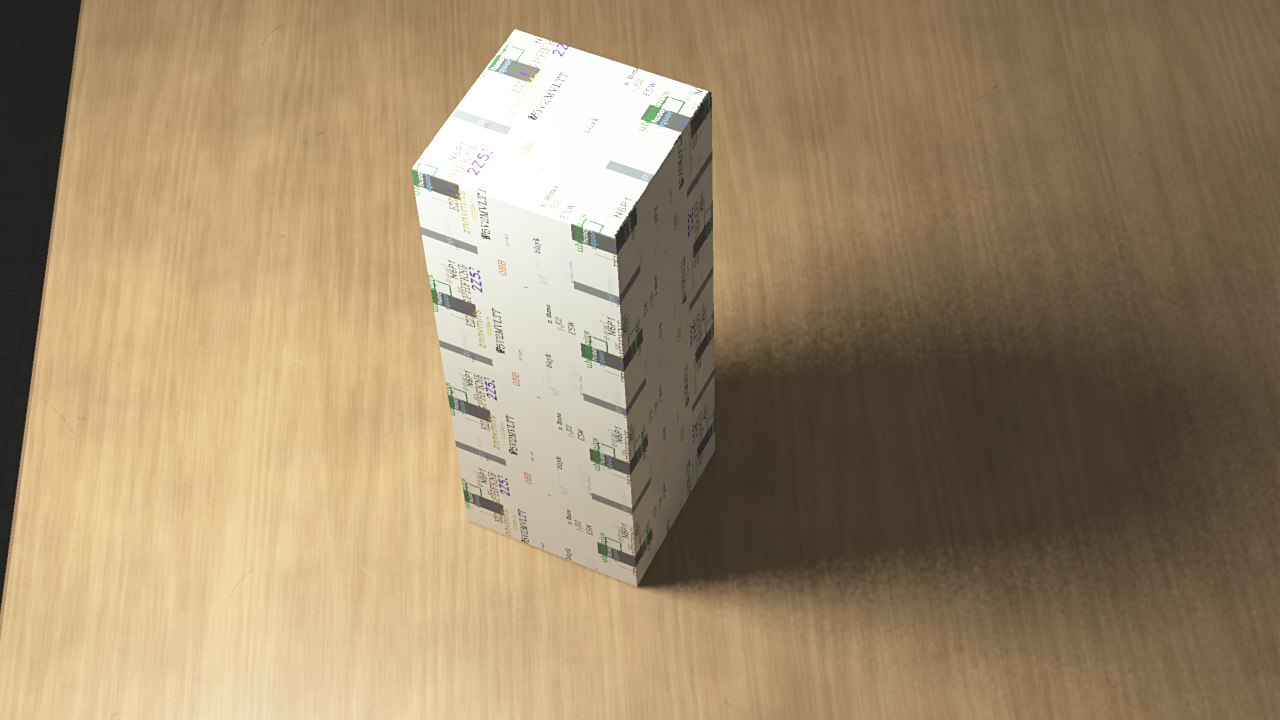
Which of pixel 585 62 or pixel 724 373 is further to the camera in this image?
pixel 724 373

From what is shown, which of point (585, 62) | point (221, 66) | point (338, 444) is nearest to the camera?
point (585, 62)

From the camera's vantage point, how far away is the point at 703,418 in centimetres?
82.9

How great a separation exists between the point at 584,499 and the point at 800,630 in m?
0.092

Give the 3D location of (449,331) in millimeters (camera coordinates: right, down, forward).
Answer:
(-63, -9, 752)

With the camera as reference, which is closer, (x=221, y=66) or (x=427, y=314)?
(x=427, y=314)

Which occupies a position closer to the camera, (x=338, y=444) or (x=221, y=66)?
(x=338, y=444)

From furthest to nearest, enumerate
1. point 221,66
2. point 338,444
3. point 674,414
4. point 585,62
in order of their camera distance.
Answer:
point 221,66
point 338,444
point 674,414
point 585,62

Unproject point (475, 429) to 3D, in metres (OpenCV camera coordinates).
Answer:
(-0.058, 0.024, 0.791)

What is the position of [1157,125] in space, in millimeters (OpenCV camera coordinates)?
(220, -100, 959)

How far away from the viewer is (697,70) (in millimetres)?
988

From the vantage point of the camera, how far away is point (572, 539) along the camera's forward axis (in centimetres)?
81.8

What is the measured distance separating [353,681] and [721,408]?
7.02 inches

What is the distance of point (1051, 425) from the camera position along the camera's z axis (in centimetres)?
86.2

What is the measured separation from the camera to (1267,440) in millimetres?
855

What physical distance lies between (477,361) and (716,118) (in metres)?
0.252

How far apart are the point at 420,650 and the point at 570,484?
0.274ft

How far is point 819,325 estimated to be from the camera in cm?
89.6

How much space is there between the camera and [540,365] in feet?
2.435

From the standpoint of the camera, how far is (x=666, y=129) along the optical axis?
0.700 metres

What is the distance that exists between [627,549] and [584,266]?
0.150 metres

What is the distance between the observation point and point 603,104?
0.707 metres

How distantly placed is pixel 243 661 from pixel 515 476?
11.8cm
